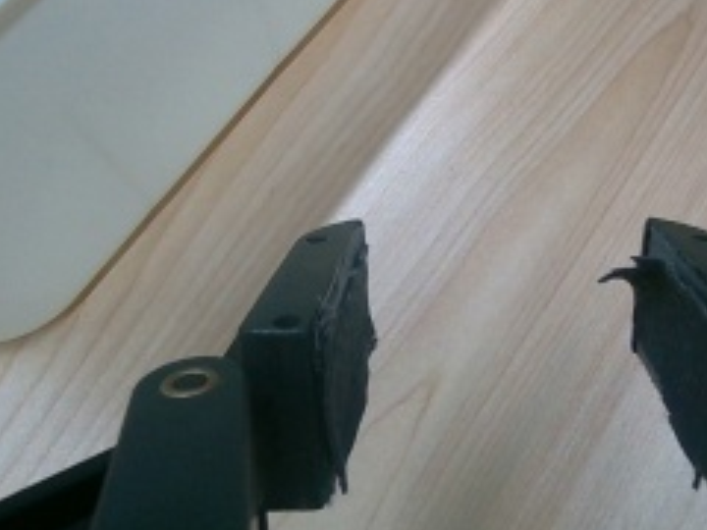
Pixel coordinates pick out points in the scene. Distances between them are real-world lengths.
The Euclidean distance from point [296, 184] to point [676, 154] measures 4 in.
The z-distance from the camera to point [296, 184] is 7 in.
Of the two, point [225, 54] and point [36, 163], the farther is point [225, 54].
The distance from the camera to point [340, 98] is 8 in.
A straight line from point [225, 54] to point [36, 163] would be 2 in long.
